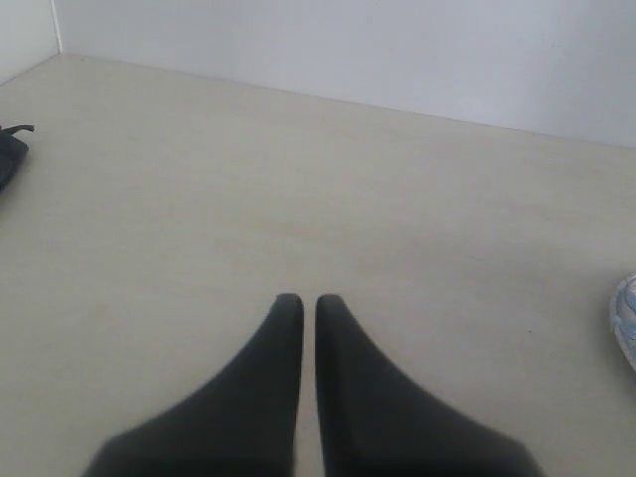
Operator: Quick one: depth of the point at <105, 197>? Use centimeters. Round it.
Robot: 44
Operator: closest to cam between the point at <63, 80> and the point at <431, 220>?
Robot: point at <431, 220>
Operator: How far into the scene is the point at <464, 223>, counting from the camera? Use centimeters. Round it.
Robot: 48
Operator: Hey, which is nearer the camera, the point at <216, 457> or the point at <613, 167>?
Robot: point at <216, 457>
Operator: Between the point at <431, 220> and the point at <464, 223>, how far is it? Use centimeters. Round it.
Robot: 3
Operator: What's the depth of the point at <575, 275> in this frame? Use centimeters. Round it.
Robot: 43
